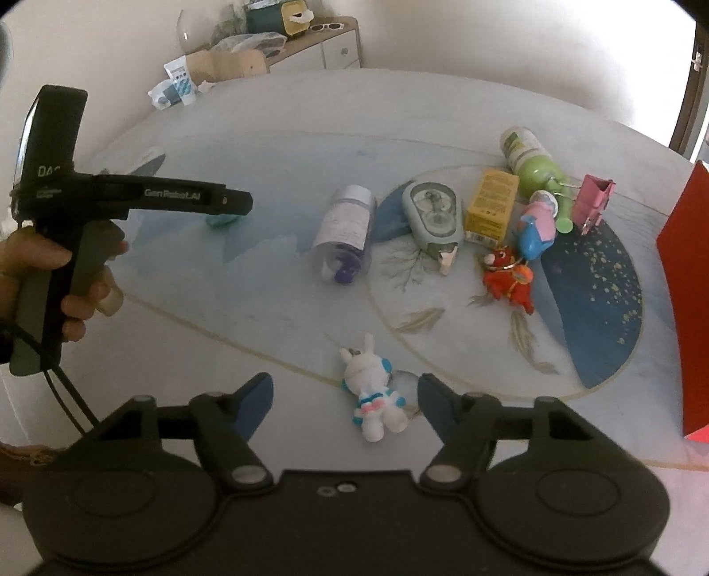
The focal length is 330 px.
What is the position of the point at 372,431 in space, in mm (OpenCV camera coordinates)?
(13, 66, 162)

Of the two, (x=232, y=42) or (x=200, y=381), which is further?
(x=232, y=42)

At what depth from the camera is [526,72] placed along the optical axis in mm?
815

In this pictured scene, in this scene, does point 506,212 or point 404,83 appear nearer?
point 506,212

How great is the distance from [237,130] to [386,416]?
0.453m

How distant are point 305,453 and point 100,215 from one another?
18.4 cm

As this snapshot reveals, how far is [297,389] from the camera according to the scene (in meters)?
0.193

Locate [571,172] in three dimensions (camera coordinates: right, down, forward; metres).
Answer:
(0.253, -0.148, 0.289)

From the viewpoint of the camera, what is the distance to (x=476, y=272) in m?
0.225

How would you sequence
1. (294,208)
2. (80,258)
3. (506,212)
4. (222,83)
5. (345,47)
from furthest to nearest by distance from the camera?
(345,47), (222,83), (294,208), (506,212), (80,258)

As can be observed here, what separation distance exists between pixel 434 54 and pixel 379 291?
1157 millimetres

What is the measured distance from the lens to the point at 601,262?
0.702ft

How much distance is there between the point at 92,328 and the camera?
24.9 centimetres

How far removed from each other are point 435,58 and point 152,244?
3.784 feet

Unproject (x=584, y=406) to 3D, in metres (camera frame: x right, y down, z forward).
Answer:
(0.144, 0.063, 0.156)

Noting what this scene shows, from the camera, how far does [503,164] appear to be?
30.0 cm

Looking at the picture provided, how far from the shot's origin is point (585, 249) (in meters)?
0.225

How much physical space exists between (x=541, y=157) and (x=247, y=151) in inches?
13.35

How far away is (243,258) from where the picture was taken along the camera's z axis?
0.868ft

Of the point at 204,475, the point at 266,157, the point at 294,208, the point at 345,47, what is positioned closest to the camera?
the point at 204,475

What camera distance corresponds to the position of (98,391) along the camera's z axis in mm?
209

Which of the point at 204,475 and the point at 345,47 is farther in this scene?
the point at 345,47

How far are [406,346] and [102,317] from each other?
278 millimetres
